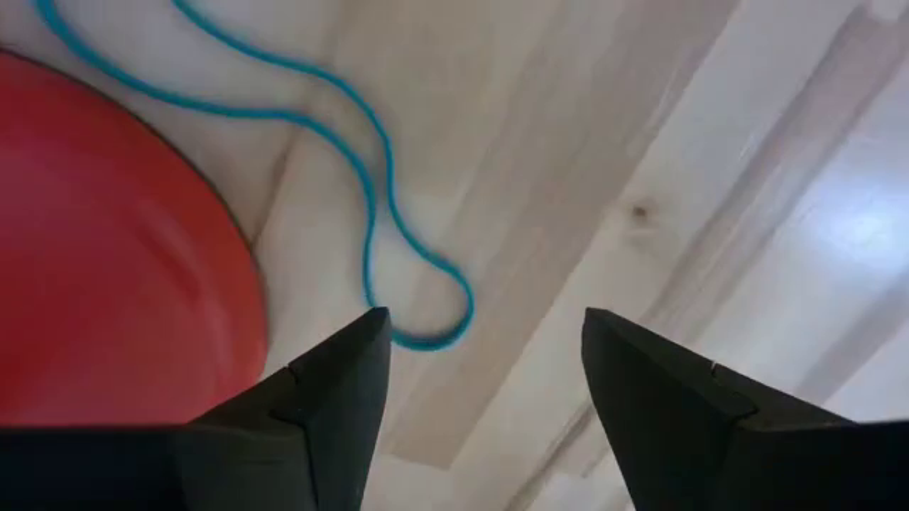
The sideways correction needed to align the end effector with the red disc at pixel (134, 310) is 3.6 in to the left.
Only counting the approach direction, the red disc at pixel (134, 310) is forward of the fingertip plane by 0.3 in.
